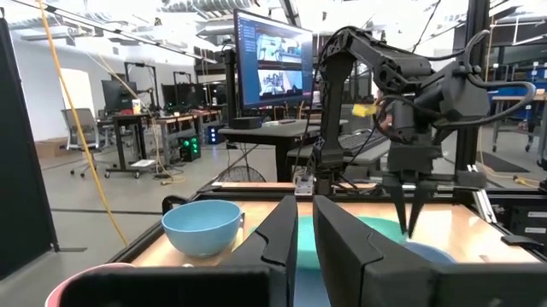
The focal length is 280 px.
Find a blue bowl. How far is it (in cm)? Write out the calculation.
Pixel: (194, 237)
Opposite edges: (164, 228), (238, 228)
Size in the image = 238 − 164 = 74 px
Actual size ≈ 13.0 cm
Depth = focal length × actual size ÷ size in the image = 280 × 13.0 ÷ 74 = 49.2 cm
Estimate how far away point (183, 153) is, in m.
5.044
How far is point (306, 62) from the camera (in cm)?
164.6
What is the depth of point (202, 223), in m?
0.606
